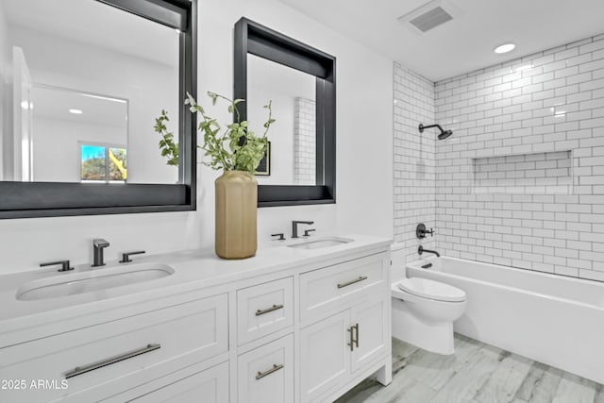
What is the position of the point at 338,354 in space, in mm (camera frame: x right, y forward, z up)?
(190, 1525, -802)

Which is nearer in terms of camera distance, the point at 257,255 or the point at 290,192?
the point at 257,255

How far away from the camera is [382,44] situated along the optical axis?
96.9 inches

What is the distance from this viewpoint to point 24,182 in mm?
1121

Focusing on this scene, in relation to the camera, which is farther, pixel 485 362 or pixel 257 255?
pixel 485 362

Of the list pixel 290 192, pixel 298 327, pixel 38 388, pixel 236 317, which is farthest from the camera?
pixel 290 192

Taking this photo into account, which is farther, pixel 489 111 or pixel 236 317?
pixel 489 111

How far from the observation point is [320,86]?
2.14 m

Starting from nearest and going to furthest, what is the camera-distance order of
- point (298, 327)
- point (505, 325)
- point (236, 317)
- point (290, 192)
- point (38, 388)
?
point (38, 388), point (236, 317), point (298, 327), point (290, 192), point (505, 325)

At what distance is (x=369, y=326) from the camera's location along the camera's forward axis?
1711mm

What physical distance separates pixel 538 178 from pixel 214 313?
306cm

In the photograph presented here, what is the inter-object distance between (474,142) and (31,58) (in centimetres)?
340

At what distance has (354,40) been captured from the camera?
238 cm

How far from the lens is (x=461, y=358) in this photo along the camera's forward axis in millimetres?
2191

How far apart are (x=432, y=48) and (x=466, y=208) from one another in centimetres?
162

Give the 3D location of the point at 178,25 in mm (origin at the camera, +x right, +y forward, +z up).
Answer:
(-629, 1485, 901)

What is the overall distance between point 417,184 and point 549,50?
1.58 m

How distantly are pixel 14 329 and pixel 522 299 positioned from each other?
2870 mm

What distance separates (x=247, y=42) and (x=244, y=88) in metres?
0.30

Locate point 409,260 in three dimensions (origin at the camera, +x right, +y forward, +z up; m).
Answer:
(1.08, 2.95, -0.60)

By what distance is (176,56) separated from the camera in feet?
4.90

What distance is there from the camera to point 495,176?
295cm

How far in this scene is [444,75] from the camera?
3127 millimetres
